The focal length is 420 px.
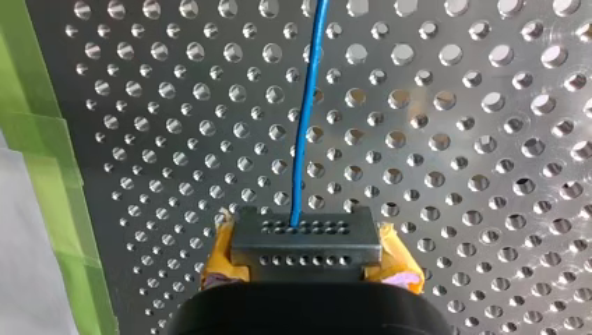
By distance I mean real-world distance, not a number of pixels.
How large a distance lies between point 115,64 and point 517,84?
0.648 ft

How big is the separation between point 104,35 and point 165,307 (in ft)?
0.627

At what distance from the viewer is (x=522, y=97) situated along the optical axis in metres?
0.181

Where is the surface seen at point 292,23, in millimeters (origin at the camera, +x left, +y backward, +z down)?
(2, -191, -71)

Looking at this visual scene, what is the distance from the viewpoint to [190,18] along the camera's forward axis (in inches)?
7.97

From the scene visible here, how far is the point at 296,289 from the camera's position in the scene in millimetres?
83

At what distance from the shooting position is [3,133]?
0.882ft

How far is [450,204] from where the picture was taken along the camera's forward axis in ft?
0.700

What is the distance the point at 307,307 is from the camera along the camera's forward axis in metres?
0.079

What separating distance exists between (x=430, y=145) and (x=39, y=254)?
0.294 m

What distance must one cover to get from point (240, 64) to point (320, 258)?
0.417ft

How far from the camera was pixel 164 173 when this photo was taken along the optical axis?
25.1 cm

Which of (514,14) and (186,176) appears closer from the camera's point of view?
(514,14)

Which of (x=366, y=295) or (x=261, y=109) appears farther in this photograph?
(x=261, y=109)

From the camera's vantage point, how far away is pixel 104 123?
0.803 ft

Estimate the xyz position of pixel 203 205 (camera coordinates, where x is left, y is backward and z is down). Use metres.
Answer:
(0.058, -0.258, 0.016)

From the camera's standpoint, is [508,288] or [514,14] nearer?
[514,14]
